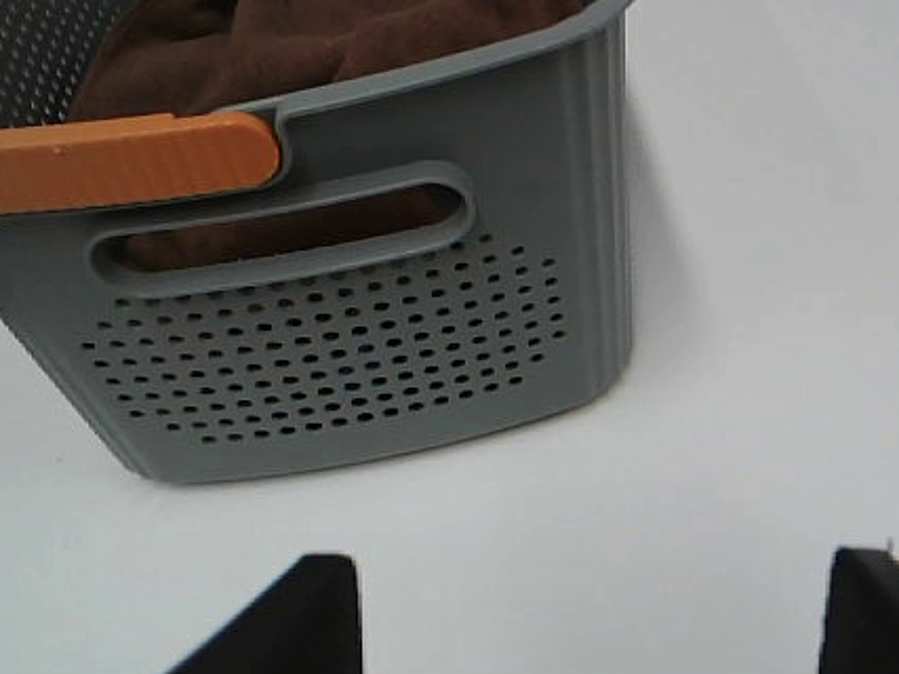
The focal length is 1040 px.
Considering the dark brown towel seen at 316,11 and the grey perforated basket seen at 371,348, the object farther from the gripper's fingertips is the dark brown towel.
depth from camera, the dark brown towel seen at 316,11 vs the orange handle: farther
To sit at the horizontal centre of the frame, the orange handle should move right.
Vertical direction of the orange handle from the dark brown towel seen at 316,11 in the frame: down
